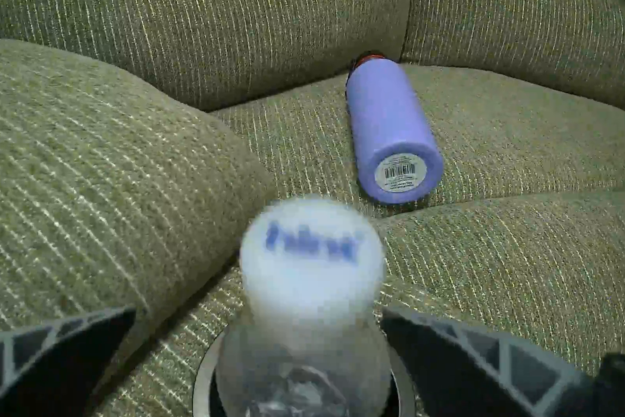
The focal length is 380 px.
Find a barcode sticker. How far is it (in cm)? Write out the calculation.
Position in the image: (402, 173)
Opposite edges: (375, 173), (426, 173)
Apparent size = 426 - 375 = 51 px
Physical size ≈ 4.5 cm
Depth = focal length · physical size / apparent size = 380 · 4.5 / 51 = 33.5 cm
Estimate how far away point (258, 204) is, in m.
0.239
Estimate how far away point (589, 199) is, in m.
0.359
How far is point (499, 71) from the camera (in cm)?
60.8
